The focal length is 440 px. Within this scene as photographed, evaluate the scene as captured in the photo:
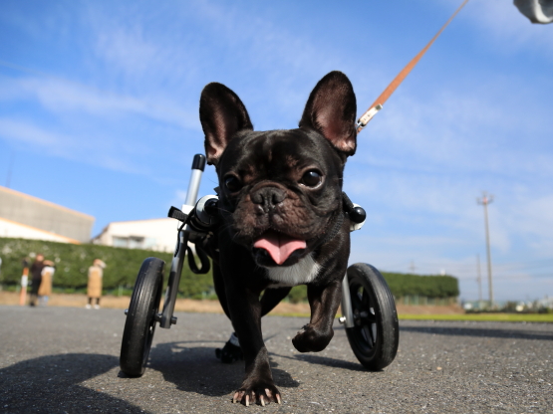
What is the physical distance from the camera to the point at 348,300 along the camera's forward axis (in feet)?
11.4

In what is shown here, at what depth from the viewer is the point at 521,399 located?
240 centimetres

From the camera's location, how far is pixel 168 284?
11.6ft

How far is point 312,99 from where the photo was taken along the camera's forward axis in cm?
292

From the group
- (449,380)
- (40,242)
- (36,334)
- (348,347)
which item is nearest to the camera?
(449,380)

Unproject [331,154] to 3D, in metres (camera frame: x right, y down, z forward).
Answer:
(0.35, -0.33, 2.77)

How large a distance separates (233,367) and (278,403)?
159 cm

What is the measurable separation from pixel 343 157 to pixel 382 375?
166cm

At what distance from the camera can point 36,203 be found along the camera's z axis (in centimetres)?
4856

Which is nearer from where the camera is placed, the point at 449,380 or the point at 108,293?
the point at 449,380

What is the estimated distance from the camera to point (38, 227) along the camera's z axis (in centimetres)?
4908

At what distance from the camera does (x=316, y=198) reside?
2.49 m

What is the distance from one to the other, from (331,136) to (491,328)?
8.01 meters

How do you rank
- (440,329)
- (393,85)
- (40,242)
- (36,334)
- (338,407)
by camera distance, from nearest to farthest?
(338,407)
(393,85)
(36,334)
(440,329)
(40,242)

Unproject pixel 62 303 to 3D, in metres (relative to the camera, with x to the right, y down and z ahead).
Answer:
(-11.06, 4.96, 22.76)

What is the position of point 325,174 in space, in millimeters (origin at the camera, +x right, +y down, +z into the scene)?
(282, -187, 2530)

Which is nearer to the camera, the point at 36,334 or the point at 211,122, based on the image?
the point at 211,122

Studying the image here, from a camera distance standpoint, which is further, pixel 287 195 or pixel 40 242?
pixel 40 242

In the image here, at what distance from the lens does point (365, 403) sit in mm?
2349

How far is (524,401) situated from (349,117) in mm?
1930

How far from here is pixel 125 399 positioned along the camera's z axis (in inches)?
96.4

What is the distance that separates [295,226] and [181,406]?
3.65ft

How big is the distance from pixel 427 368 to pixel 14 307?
59.8 ft
